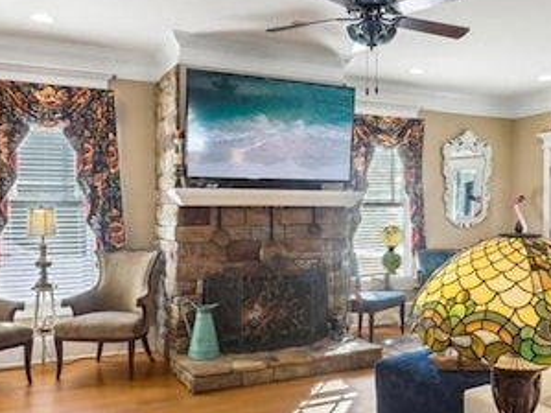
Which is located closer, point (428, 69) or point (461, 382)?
point (461, 382)

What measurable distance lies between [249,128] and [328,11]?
4.26ft

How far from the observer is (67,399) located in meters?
4.45

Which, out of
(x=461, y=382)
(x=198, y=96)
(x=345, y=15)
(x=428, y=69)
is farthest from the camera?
(x=428, y=69)

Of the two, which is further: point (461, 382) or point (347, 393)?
point (347, 393)

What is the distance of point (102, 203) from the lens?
555cm

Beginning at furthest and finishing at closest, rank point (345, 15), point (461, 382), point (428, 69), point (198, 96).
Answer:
point (428, 69) → point (198, 96) → point (345, 15) → point (461, 382)

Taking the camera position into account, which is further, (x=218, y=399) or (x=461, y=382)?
(x=218, y=399)

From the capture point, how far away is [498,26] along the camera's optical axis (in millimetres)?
4439

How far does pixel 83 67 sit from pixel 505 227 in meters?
5.16

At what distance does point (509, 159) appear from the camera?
7.29 meters

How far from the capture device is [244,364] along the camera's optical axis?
4747mm

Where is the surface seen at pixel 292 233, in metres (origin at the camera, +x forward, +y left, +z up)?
(5.45, -0.17, -0.25)

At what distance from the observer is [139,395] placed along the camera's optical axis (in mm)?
4499

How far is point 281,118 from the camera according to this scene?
524cm

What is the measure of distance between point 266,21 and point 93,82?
1.92m

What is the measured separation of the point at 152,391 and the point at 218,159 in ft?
6.22

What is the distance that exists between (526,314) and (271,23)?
12.6 feet

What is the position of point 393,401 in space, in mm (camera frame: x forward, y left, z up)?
(3280, -674, -1102)

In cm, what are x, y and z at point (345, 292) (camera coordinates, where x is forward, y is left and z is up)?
(567, -69, -83)

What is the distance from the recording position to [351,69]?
5949 mm

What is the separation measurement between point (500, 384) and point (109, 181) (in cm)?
475

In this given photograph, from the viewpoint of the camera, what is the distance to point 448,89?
22.4ft
